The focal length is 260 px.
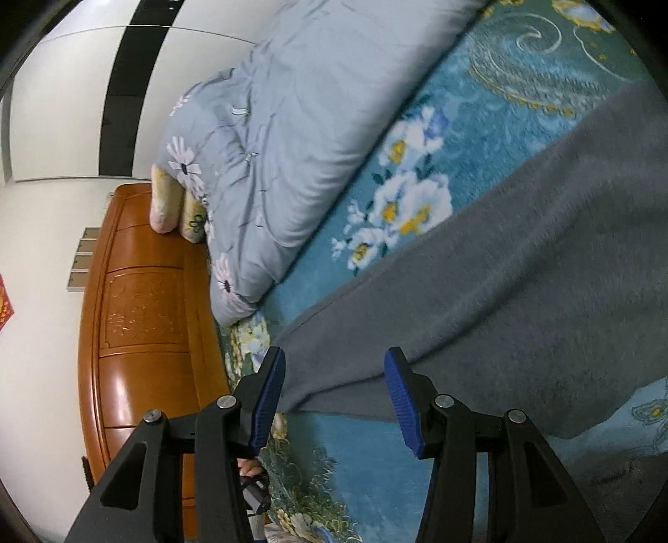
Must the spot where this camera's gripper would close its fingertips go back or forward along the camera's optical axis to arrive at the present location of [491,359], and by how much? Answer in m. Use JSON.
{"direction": "forward", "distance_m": 0.027}

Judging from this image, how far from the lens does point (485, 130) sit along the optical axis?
0.555 ft

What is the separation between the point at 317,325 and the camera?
1.086ft

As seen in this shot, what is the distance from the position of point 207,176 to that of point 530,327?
79.6cm

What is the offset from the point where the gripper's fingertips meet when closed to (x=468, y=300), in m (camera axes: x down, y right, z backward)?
(-0.025, 0.098, -0.038)

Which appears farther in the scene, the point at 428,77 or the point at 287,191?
the point at 287,191

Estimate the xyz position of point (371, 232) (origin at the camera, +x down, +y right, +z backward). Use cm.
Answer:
(-6.3, 4.6, -29.6)

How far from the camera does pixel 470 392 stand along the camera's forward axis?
0.17 m

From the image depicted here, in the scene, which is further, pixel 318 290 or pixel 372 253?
pixel 318 290

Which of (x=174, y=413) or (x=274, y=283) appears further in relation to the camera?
(x=174, y=413)

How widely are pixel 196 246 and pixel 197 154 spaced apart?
0.51 m

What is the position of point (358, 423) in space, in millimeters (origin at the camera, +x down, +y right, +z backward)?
(179, 33, -298)

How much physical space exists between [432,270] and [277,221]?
0.854ft

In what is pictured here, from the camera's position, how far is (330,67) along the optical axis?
0.28 meters

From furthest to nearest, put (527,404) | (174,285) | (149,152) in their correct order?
1. (149,152)
2. (174,285)
3. (527,404)

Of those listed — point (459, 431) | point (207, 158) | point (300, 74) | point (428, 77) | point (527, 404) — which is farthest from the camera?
point (207, 158)

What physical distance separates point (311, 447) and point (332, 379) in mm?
203

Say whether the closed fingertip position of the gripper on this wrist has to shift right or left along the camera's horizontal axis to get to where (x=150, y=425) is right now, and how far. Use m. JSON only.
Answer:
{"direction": "left", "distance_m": 0.060}

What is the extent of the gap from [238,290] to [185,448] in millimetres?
465

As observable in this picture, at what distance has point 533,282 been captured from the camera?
0.13 m

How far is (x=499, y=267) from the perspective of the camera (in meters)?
0.15

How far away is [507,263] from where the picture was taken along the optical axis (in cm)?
14.2

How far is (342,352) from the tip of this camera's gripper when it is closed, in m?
0.17

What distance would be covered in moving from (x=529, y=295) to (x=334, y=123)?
11.37 inches

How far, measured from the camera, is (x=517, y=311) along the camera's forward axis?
143mm

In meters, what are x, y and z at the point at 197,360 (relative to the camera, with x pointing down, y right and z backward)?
(0.265, -0.476, -0.785)

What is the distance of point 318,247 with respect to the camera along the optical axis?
38.3 cm
